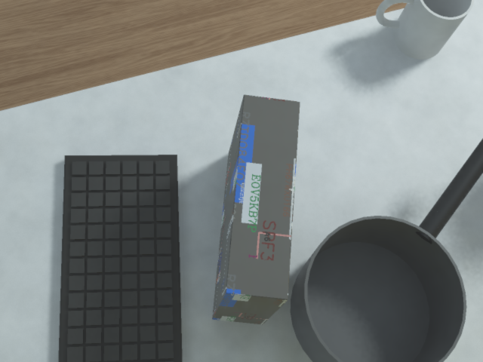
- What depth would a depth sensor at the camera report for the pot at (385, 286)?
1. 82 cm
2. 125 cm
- 1
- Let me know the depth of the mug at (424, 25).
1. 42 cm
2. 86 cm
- 2
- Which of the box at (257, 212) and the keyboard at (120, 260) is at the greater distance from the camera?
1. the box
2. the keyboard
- 2
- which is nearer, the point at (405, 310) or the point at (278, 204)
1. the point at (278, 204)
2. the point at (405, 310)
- 1
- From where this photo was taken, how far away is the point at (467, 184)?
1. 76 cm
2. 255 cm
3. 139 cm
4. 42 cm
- 1
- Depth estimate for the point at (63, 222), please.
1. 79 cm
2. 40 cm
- 1
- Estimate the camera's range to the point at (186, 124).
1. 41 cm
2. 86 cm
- 2
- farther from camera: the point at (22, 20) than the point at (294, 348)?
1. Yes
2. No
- 1
